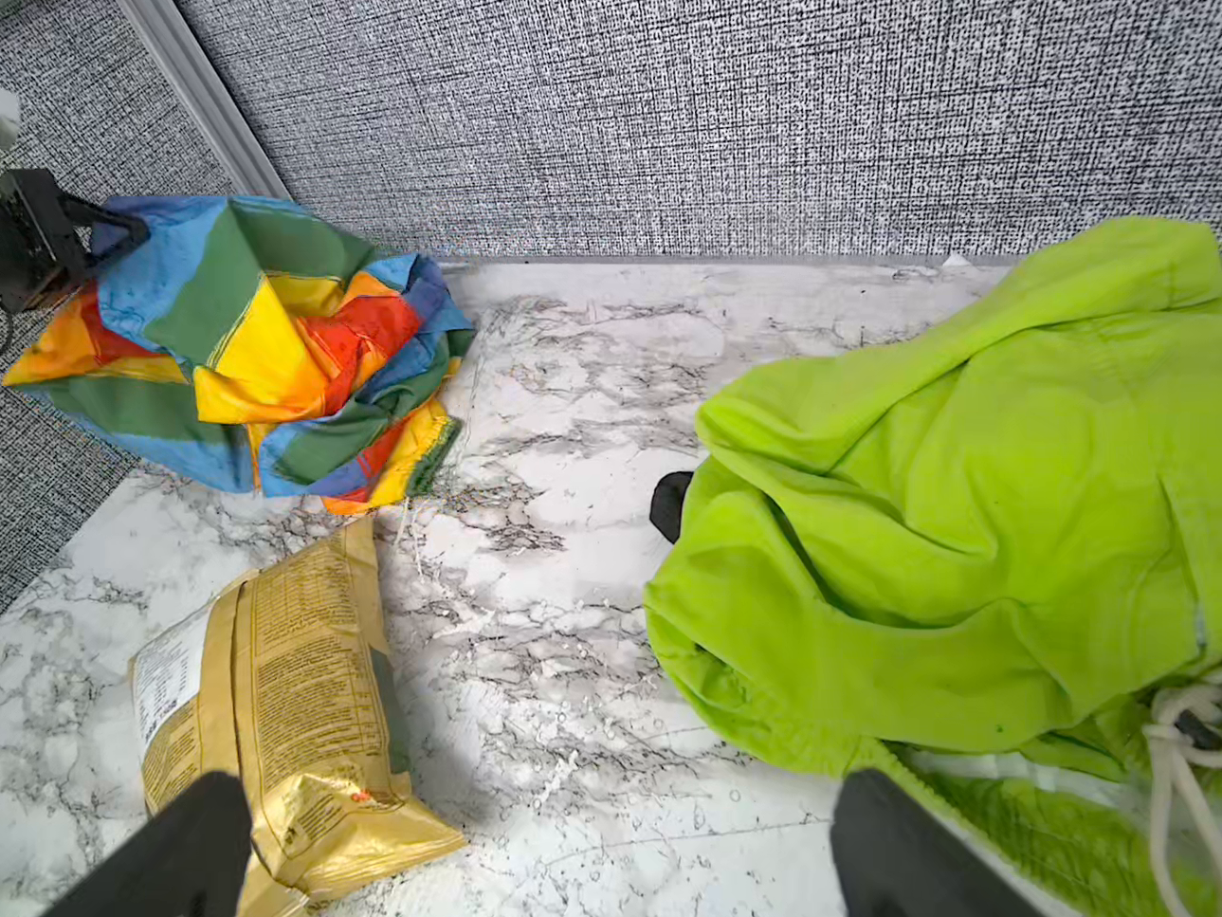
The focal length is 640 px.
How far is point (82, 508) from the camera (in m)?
0.750
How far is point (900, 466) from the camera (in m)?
0.302
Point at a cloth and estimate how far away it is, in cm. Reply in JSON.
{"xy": [257, 353], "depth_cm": 49.2}
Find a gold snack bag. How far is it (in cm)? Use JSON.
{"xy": [263, 685], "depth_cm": 38.4}
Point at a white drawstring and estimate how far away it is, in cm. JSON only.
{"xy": [1198, 700], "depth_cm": 22.3}
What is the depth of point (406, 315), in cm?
57.0
